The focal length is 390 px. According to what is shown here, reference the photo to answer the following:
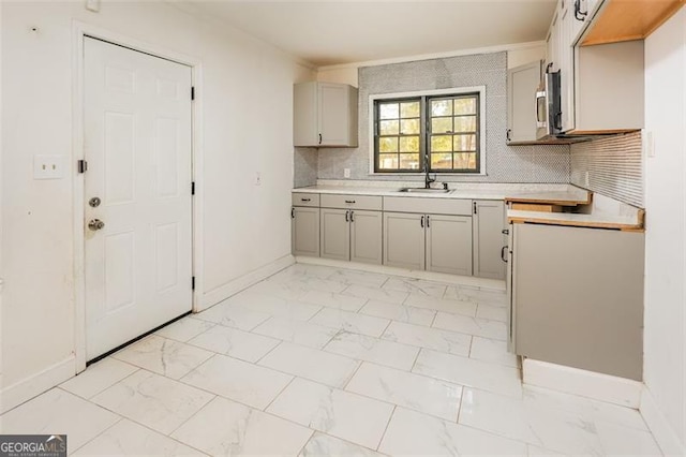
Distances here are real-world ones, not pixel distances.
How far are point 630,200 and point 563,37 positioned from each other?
1103 mm

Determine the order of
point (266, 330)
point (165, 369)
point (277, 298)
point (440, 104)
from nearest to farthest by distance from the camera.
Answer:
point (165, 369), point (266, 330), point (277, 298), point (440, 104)

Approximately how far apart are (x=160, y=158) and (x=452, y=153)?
3176 millimetres

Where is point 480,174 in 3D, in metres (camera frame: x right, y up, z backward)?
(1.57, 0.62, -4.43)

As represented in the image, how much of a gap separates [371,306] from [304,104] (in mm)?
2595

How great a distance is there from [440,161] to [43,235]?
3.87 metres

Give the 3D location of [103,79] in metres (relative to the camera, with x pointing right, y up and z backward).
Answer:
(-1.48, 0.92, -2.42)

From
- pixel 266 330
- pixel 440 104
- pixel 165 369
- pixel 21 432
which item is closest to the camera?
pixel 21 432

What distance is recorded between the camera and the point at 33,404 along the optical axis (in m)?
2.01

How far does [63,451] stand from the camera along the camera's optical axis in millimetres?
1680

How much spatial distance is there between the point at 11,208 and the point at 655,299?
3.12m

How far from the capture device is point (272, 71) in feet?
13.8

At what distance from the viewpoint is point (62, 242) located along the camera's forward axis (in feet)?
7.25

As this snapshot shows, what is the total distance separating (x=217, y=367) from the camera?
2.37m

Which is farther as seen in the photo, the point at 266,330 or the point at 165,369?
the point at 266,330

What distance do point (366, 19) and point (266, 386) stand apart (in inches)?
120

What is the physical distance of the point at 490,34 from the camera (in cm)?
381

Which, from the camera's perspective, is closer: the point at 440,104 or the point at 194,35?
the point at 194,35

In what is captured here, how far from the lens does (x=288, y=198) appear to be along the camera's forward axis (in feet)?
15.3

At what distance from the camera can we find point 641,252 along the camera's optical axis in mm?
1906

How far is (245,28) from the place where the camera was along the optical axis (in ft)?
11.8

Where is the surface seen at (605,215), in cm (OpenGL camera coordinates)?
(157, 8, -233)

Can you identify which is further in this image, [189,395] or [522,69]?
[522,69]
